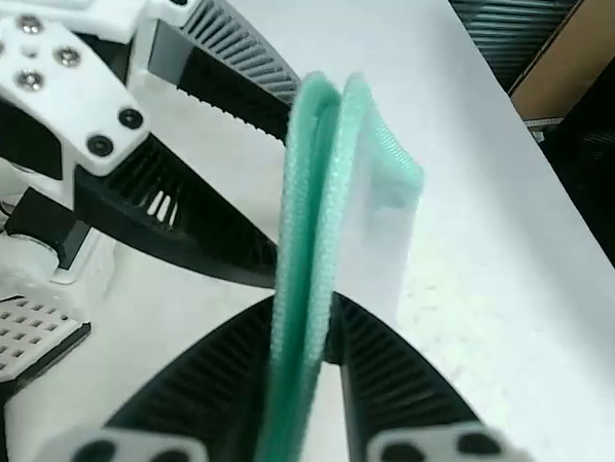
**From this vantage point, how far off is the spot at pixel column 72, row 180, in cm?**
approx. 11.2 cm

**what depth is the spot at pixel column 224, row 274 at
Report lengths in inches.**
approx. 5.0 in

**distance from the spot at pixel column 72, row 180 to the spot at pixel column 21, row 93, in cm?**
approx. 2.1 cm

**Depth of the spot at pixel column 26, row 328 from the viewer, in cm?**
approx. 28.1 cm

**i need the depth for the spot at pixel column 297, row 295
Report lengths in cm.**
approx. 11.2 cm

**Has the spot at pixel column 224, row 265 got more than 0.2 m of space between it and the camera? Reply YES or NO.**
NO

